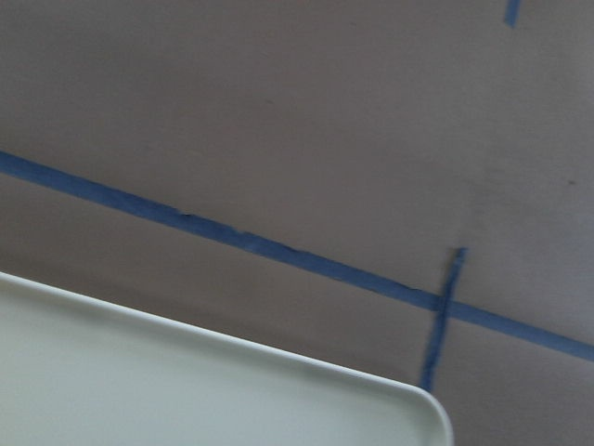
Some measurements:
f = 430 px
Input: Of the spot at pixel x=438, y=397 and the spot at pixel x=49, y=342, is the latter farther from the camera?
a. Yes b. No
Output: b
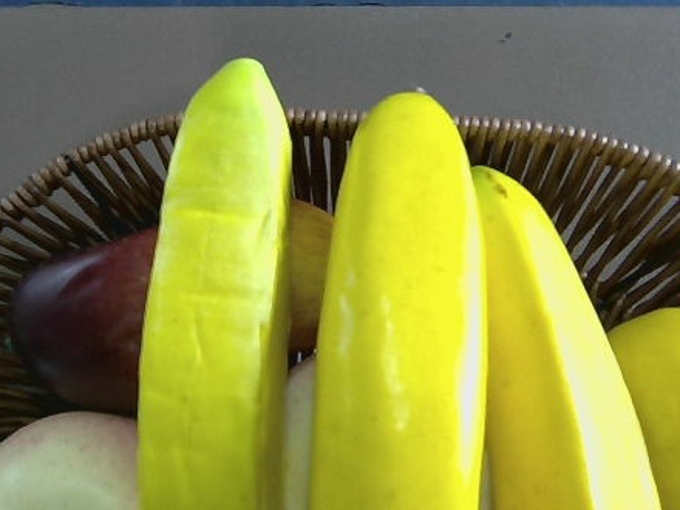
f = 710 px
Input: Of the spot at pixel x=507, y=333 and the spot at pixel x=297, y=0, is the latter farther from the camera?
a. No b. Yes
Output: b
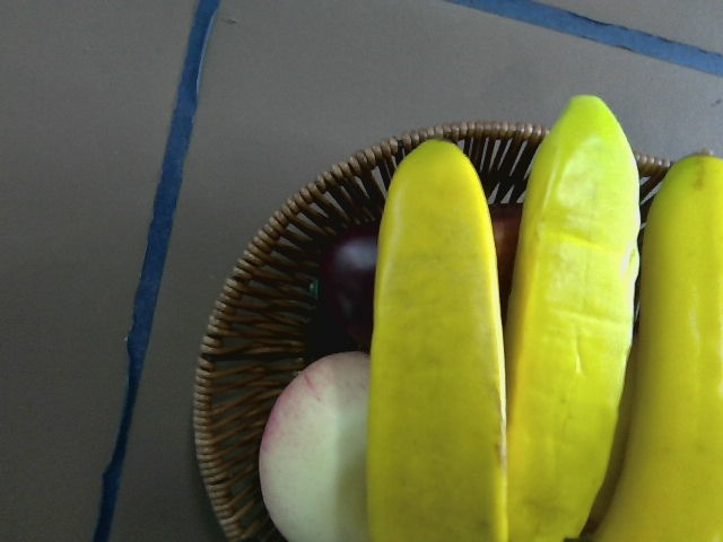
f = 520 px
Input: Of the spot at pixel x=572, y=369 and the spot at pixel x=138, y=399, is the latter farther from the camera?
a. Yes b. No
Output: a
